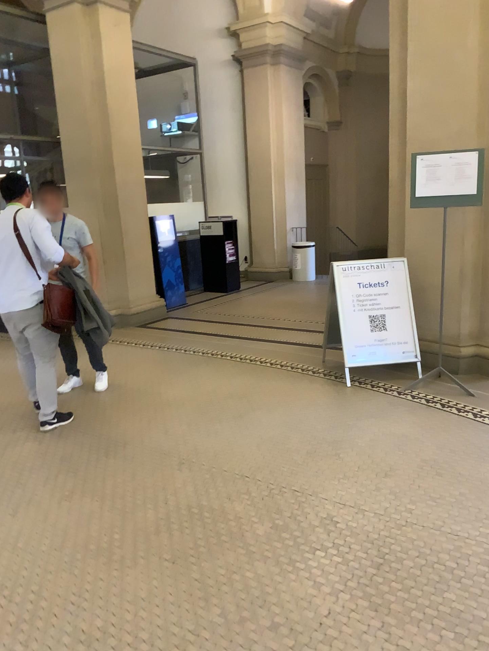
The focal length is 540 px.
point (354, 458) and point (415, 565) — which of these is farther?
point (354, 458)

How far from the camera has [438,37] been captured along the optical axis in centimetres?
421

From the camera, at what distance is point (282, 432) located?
367cm

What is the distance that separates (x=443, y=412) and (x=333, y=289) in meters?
1.47

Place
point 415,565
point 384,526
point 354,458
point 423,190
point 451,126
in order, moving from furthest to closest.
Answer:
1. point 451,126
2. point 423,190
3. point 354,458
4. point 384,526
5. point 415,565

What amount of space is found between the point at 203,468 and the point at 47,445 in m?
1.17

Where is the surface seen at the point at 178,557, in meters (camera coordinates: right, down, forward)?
(-0.30, 1.04, 2.43)

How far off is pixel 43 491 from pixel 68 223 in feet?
6.21

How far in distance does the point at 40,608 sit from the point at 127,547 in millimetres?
458

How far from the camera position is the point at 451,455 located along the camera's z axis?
126 inches

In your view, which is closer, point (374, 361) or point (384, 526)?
point (384, 526)

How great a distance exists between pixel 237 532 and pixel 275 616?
0.57 metres

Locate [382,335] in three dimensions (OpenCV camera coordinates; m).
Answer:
(1.17, 0.09, 4.60)

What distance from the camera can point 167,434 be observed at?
3717 mm

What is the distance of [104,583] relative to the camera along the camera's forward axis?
2.29 m

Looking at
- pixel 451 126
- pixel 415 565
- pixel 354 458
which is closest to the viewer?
pixel 415 565

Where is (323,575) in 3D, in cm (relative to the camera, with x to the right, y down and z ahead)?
(33, 104, 226)

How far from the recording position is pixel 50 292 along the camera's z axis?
12.1 feet

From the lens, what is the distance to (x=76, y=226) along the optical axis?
13.1 feet

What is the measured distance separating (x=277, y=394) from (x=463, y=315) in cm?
165

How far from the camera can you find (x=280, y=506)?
2.78 m

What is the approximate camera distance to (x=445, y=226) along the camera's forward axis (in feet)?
14.9
